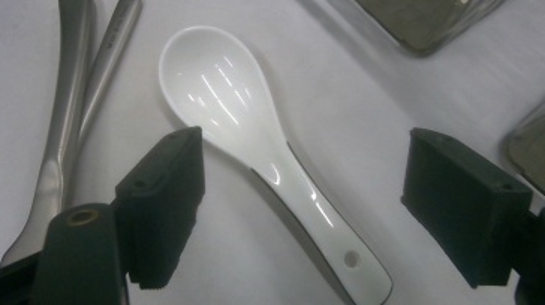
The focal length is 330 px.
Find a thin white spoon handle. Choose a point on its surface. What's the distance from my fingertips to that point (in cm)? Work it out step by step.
Where the fingertips would meet: at (300, 144), depth: about 11.2 cm
Thin white spoon handle: at (351, 259), depth: about 12.0 cm
Forward = object depth - fingertip depth = 12.0 - 11.2 = 0.8 cm
Right of the fingertips: about 1.9 cm
Down from the fingertips: about 4.3 cm
Total distance = sqrt(forward^2 + right^2 + down^2) = sqrt(0.8^2 + 1.9^2 + 4.3^2) = 4.8 cm
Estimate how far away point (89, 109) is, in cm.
15.2
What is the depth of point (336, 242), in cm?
12.2
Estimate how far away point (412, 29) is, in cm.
15.1
